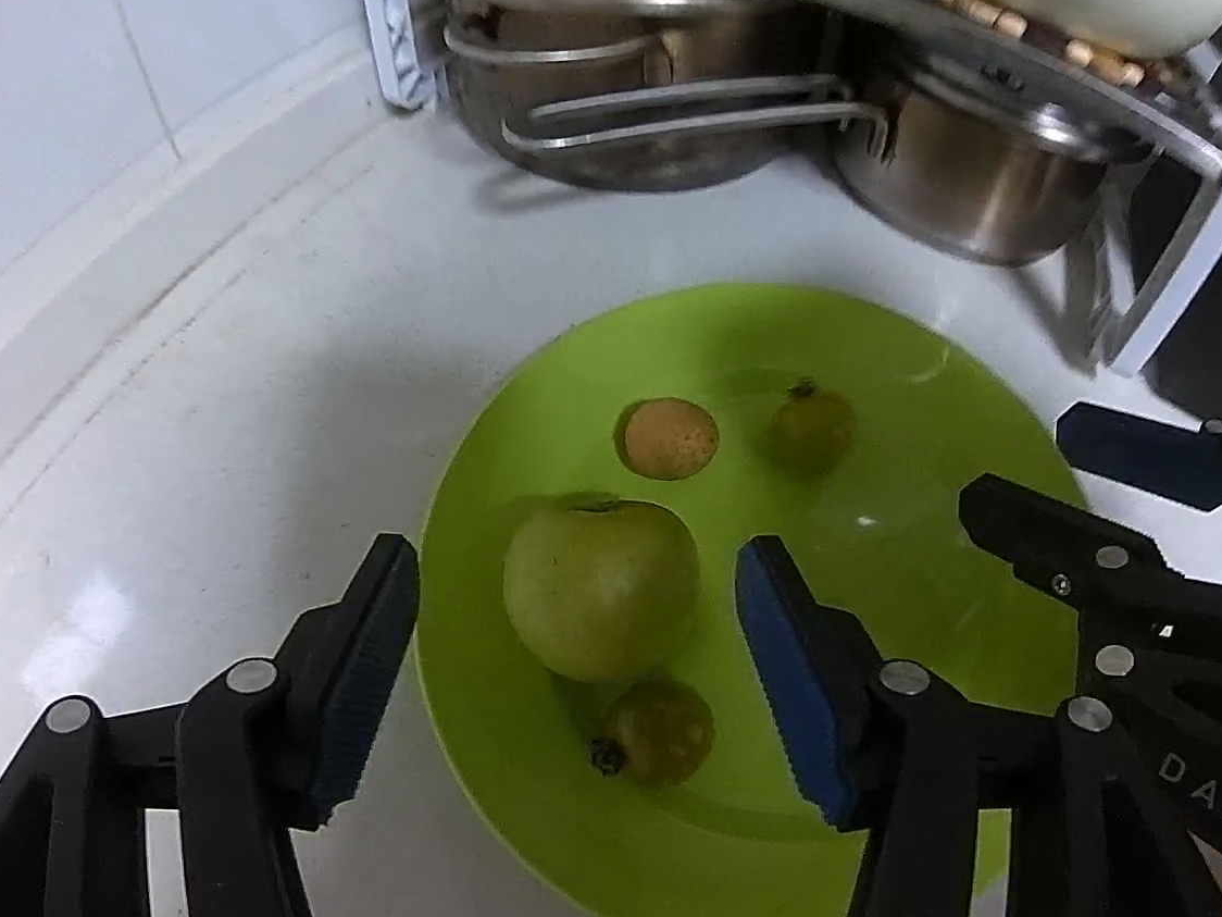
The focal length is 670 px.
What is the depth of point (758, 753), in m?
0.158
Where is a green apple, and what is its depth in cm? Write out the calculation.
Pixel: (599, 589)
Edge pixels: (501, 591), (699, 591)
Size in the image = 699 − 501 = 198 px
Actual size ≈ 4.8 cm
Distance = focal length × actual size ÷ size in the image = 670 × 4.8 ÷ 198 = 16.2 cm
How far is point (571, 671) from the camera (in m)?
0.153
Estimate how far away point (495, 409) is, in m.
0.211
